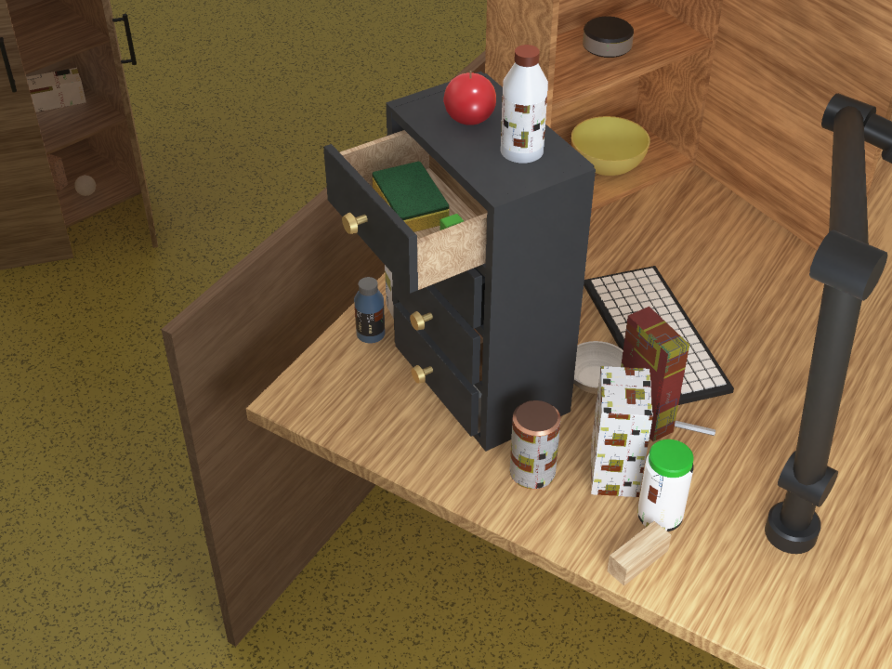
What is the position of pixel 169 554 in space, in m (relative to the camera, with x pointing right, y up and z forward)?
(-0.577, -0.459, 2.619)

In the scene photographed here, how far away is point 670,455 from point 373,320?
0.547 m

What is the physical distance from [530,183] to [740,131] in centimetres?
78.4

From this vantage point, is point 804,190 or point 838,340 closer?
point 838,340

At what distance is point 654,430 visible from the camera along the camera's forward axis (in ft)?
6.029

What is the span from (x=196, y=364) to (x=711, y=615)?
867 mm

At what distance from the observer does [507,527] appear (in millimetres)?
1741

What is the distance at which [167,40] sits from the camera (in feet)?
13.484

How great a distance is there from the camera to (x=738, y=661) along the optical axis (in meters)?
1.605

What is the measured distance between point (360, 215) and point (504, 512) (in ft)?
1.531

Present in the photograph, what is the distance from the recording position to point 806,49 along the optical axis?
200.6 centimetres

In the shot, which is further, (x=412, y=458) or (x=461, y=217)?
(x=412, y=458)

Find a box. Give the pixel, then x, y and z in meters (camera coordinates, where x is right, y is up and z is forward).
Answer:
(621, 431), at (0.235, -0.131, 1.687)

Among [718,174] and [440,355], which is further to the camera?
[718,174]

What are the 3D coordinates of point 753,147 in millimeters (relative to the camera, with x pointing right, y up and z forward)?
(538, 328, 2199)

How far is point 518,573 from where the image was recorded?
2585 millimetres

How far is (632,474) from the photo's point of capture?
174.5 centimetres

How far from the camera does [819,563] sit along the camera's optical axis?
169.7cm
